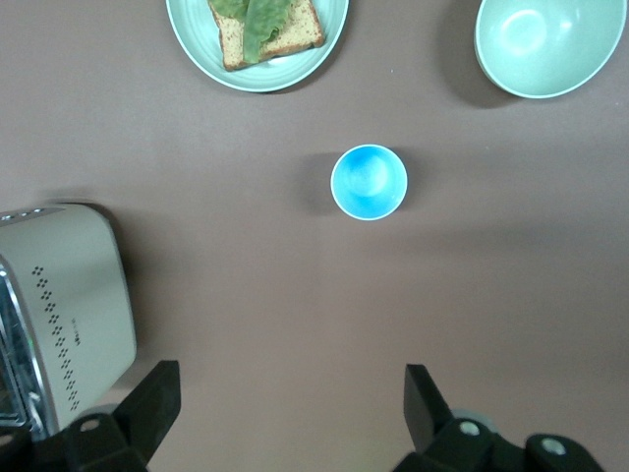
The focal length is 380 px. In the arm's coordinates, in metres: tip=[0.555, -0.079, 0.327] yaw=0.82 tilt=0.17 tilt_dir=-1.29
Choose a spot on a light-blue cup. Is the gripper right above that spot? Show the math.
Light-blue cup: at (370, 181)
Going straight down, the gripper lands at: (331, 228)
Error right in the picture ~ 0.048 m
Error up in the picture ~ 0.060 m
Picture right, in the arm's axes = (cos(yaw), sin(yaw)) = (cos(0.82), sin(0.82)) = (0.682, 0.731)
Picture up, in the arm's axes = (-sin(yaw), cos(yaw)) = (-0.731, 0.682)
Move = error right * picture right + error up * picture up = 0.048 * (0.682, 0.731) + 0.060 * (-0.731, 0.682) = (-0.011, 0.076) m
New position = tip + move = (0.555, -0.079) + (-0.011, 0.076) = (0.544, -0.003) m
Distance to move = sqrt((-0.011)**2 + 0.076**2) = 0.077 m
Lined up (within 0.02 m)? 0.077 >= 0.02, so no
